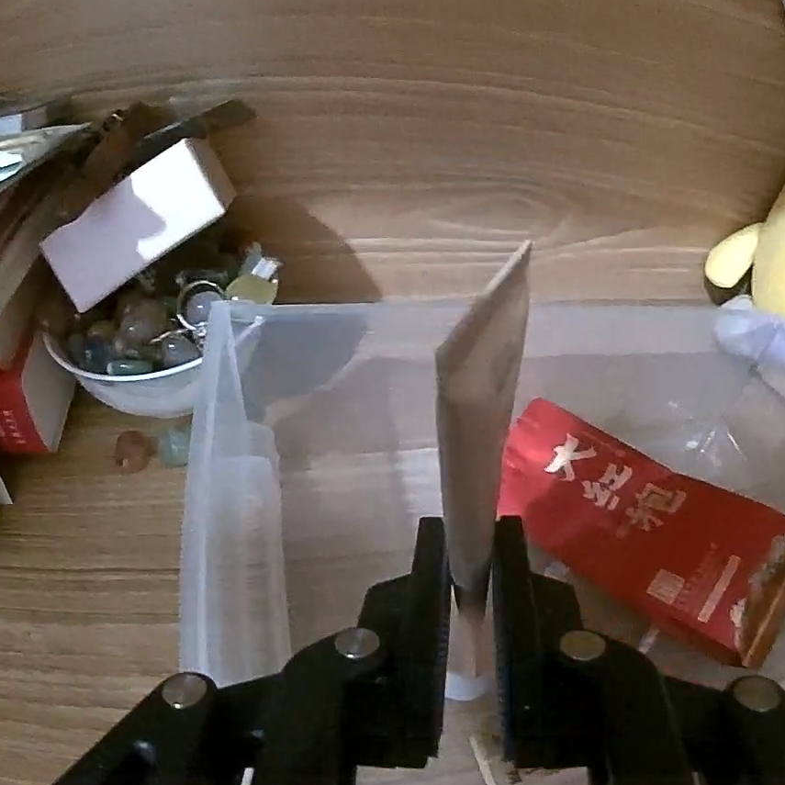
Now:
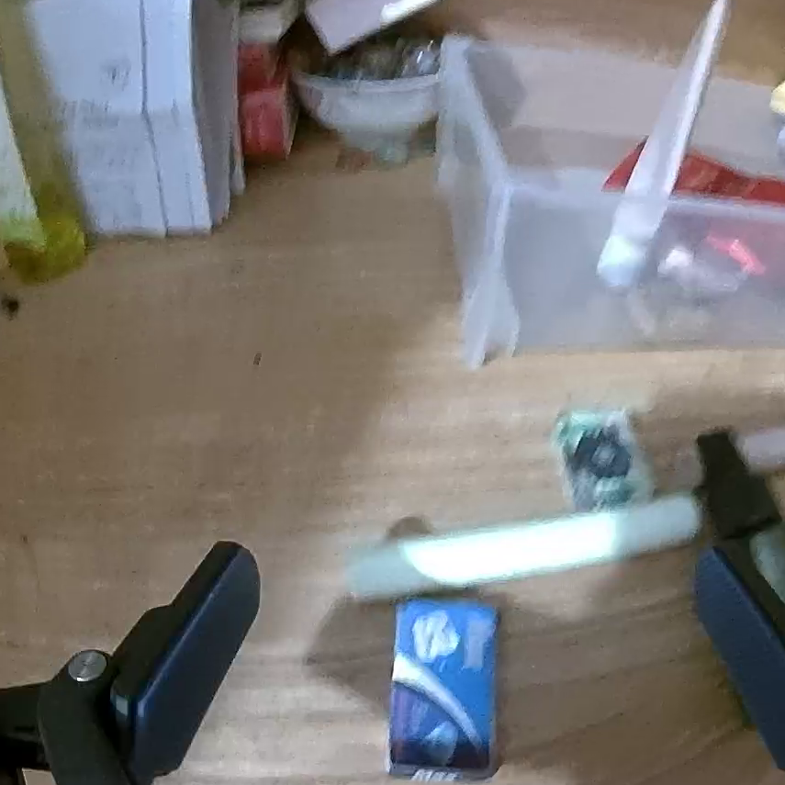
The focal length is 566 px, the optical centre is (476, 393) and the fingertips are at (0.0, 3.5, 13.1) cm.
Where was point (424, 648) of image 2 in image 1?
out of view
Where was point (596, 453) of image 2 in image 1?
out of view
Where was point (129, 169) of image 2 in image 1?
out of view
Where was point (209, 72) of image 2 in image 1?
out of view
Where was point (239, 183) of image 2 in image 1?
[1, 494]
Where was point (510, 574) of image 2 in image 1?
out of view
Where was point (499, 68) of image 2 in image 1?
[290, 339]
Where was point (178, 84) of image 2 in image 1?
out of view
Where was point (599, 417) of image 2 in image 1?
out of view
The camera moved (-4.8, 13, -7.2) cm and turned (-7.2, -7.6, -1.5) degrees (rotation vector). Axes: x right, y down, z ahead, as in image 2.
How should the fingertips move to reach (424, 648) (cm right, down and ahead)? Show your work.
Match in image 1: out of view, so can't triangulate
Estimated depth ≈ 13.9 cm
Right of the camera ≈ -1.4 cm
Down from the camera ≈ 6.8 cm
From the fingertips = (right, down, depth) − fingertips = (-1.4, 6.8, 13.9) − (0.0, 3.5, 13.1) = (-1.4, 3.3, 0.8) cm
Between the fingers? no
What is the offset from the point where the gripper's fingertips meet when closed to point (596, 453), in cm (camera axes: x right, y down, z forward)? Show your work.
Match in image 1: out of view, so can't triangulate
Estimated depth ≈ 18.0 cm
Right of the camera = (x − centre x) × depth / focal length = (596 − 476) × 18.0 / 566 = 3.8 cm
Down from the camera = (y − centre y) × depth / focal length = (453 − 393) × 18.0 / 566 = 1.9 cm
From the fingertips = (right, down, depth) − fingertips = (3.8, 1.9, 18.0) − (0.0, 3.5, 13.1) = (3.8, -1.6, 4.9) cm
Between the fingers? no
